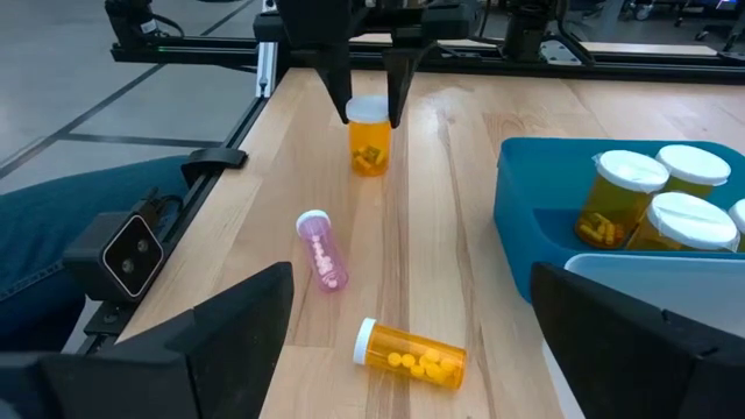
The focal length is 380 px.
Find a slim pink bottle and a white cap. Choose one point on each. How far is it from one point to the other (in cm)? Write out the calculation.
Slim pink bottle: at (314, 222), depth ≈ 28.7 cm
White cap: at (632, 170), depth ≈ 26.5 cm
Difference in the image plane ≈ 23.2 cm
Depth difference = 28.7 - 26.5 = 2.2 cm
Straight-line distance = sqrt(difference in the image plane^2 + depth difference^2) = sqrt(23.2^2 + 2.2^2) = 23.3 cm
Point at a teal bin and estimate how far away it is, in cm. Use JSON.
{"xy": [547, 164], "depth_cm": 31.1}
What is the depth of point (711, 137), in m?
0.440
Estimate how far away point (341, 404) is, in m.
0.209
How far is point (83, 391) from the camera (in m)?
0.040
